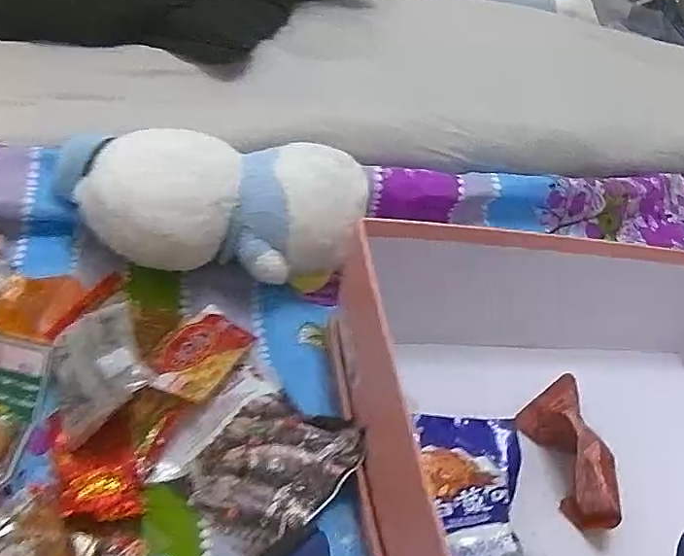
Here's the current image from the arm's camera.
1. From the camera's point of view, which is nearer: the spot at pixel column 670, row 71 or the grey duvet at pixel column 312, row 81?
the grey duvet at pixel column 312, row 81
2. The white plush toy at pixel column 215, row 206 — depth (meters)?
approx. 0.534 m
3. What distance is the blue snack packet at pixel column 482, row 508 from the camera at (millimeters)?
approx. 433 mm
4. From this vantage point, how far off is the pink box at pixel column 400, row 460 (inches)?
approx. 14.3 in
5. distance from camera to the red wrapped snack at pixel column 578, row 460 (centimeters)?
approx. 46.2 cm
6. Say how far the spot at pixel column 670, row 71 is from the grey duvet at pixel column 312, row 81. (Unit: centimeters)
approx. 58.4 cm
